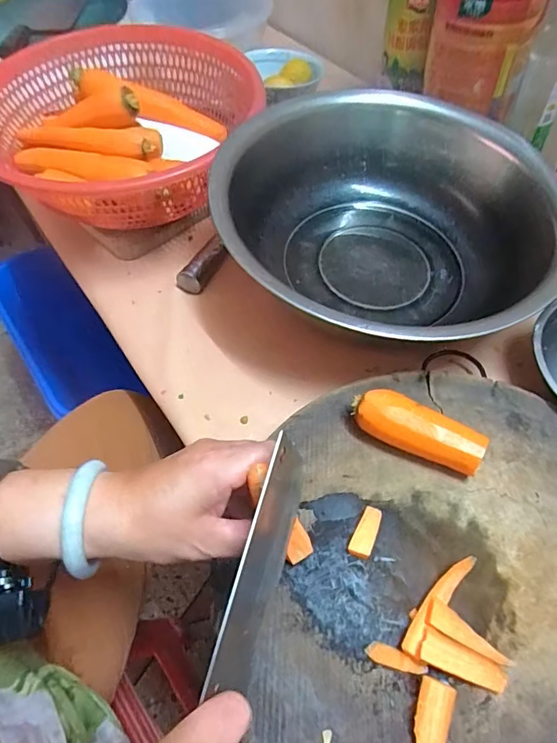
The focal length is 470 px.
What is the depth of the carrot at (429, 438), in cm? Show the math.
Edges: (356, 401), (482, 462)
Actual size ≈ 11.7 cm
Apparent size = sqrt((482 - 356)^2 + (462 - 401)^2) = 140 px
Depth = focal length * actual size / apparent size = 470 * 11.7 / 140 = 39.3 cm
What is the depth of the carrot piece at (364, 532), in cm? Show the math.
Edges: (376, 507), (356, 557)
Actual size ≈ 4.2 cm
Apparent size = sqrt((376 - 356)^2 + (557 - 507)^2) = 54 px
Depth = focal length * actual size / apparent size = 470 * 4.2 / 54 = 36.6 cm
